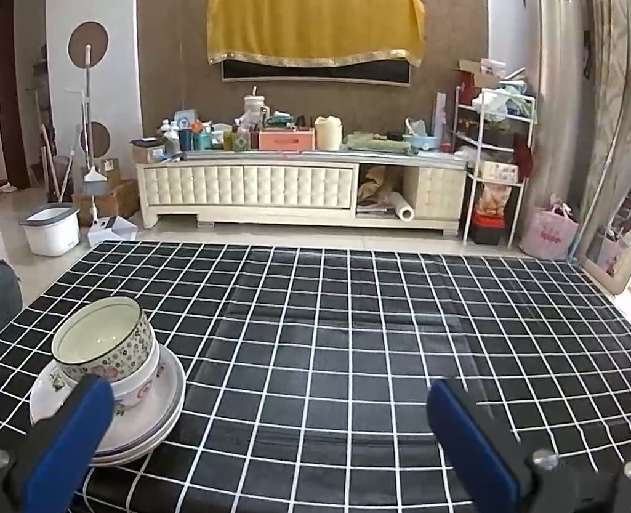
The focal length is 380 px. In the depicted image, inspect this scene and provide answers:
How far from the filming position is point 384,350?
0.51 m

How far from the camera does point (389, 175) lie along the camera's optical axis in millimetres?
2133

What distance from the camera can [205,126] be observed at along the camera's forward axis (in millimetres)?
1785

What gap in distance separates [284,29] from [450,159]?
1119mm

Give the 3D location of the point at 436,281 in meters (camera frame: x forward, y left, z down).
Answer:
(0.683, -0.229, 0.046)

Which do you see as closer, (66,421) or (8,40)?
(66,421)

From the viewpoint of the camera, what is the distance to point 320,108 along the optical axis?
6.602 ft

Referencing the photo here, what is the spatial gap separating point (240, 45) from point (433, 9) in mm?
1122

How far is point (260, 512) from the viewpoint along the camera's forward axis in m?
0.28

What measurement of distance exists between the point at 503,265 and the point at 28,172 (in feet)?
12.91

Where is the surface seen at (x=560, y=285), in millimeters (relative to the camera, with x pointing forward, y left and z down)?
(690, -535, 56)

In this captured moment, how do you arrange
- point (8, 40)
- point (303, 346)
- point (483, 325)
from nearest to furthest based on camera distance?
point (303, 346) < point (483, 325) < point (8, 40)

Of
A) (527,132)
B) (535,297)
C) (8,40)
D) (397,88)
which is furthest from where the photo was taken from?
(8,40)

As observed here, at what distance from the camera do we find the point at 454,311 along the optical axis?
0.60 metres

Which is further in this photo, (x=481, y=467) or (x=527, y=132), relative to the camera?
(x=527, y=132)

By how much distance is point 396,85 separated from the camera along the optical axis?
6.381 ft

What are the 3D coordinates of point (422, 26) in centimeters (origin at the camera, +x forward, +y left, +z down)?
(172.8, -62.1, -125.1)

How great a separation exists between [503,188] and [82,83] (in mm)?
2567

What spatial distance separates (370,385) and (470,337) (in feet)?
0.65

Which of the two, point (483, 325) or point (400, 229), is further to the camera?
point (400, 229)

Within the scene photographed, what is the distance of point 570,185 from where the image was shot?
1.80 meters

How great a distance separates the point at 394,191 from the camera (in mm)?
2163

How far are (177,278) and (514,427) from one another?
591 mm
